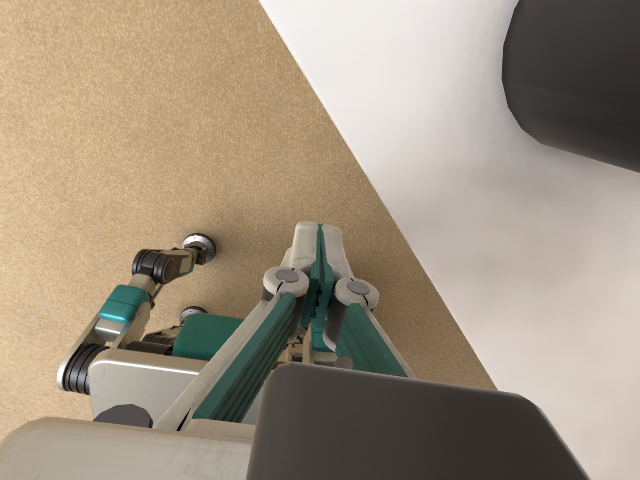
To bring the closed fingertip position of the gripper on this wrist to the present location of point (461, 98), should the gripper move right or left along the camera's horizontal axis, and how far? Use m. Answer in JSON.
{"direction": "right", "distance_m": 0.065}

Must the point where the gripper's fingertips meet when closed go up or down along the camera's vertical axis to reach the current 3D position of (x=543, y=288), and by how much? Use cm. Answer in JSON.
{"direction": "down", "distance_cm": 2.0}

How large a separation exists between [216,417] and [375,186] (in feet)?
0.41

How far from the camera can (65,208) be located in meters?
0.94

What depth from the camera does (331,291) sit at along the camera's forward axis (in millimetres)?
141

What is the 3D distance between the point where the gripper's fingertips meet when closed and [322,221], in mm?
797

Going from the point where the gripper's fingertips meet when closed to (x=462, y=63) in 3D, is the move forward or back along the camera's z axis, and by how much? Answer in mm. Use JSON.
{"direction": "back", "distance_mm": 29}

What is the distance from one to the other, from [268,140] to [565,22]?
816 millimetres

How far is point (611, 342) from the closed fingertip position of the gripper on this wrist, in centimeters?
19.6

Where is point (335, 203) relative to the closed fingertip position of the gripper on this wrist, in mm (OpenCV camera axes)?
(46, -111, 773)

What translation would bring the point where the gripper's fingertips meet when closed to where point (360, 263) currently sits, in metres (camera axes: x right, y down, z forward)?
(0.126, 0.064, 0.854)

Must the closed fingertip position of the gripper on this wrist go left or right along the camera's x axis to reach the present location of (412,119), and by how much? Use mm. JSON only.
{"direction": "right", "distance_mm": 44}

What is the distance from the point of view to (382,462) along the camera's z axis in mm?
27

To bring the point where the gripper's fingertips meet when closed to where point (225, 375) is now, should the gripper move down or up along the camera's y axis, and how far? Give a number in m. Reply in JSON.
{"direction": "down", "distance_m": 0.024}

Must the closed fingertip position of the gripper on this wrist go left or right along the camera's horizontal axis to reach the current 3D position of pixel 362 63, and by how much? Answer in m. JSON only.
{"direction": "right", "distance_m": 0.020}

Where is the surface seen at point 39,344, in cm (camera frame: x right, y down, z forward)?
(-94.9, 35.4, 113.7)

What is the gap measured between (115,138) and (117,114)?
0.06 metres

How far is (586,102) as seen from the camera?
0.10 meters

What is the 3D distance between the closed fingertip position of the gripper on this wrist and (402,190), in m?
0.06

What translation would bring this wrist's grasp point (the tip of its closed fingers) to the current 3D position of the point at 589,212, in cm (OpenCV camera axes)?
(14.1, -2.2, 0.1)
